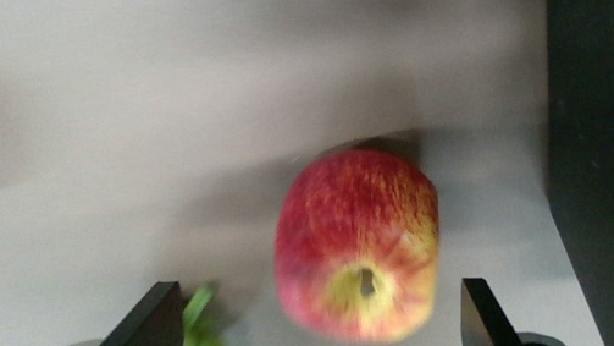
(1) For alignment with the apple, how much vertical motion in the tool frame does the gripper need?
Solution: up by 24mm
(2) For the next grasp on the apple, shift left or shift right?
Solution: right
